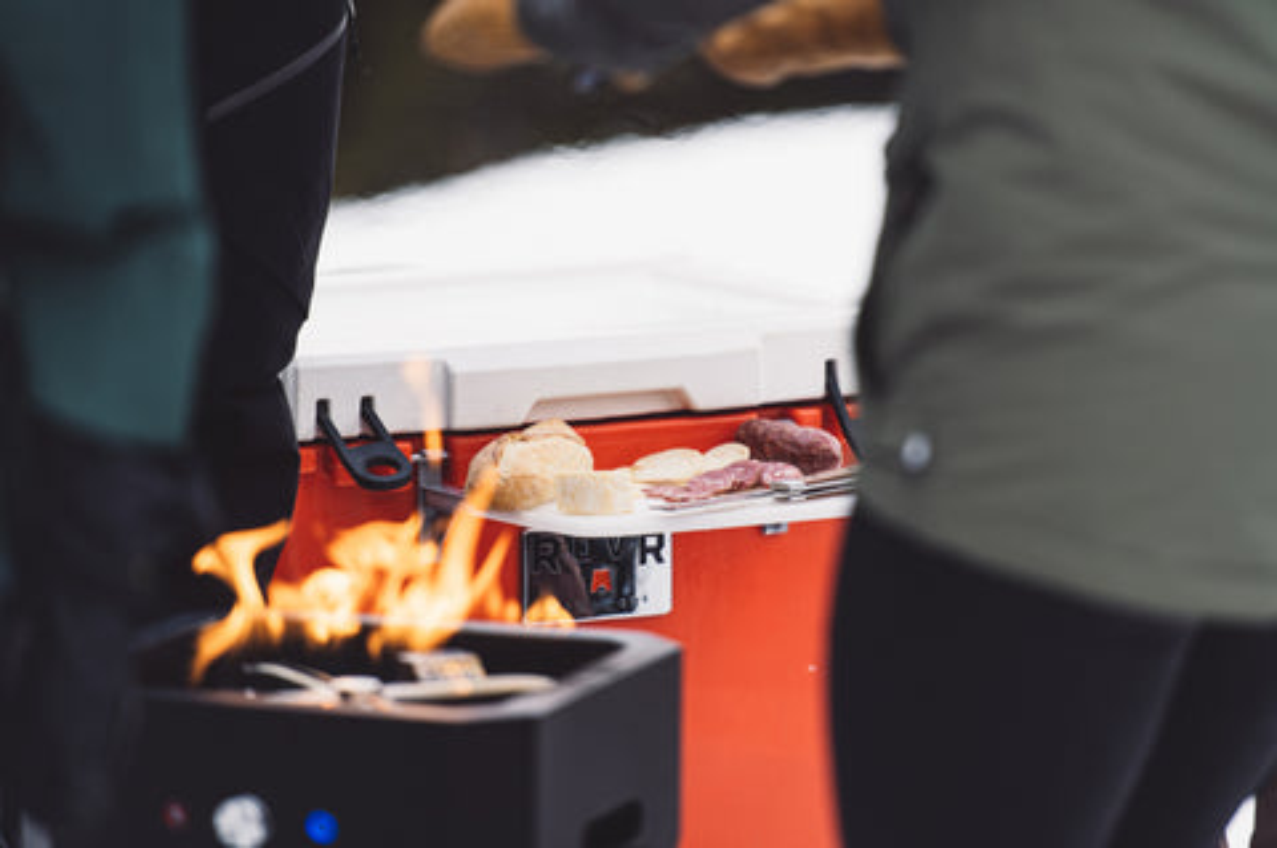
real length of the bread roll @ (530, 463): 0.12 m
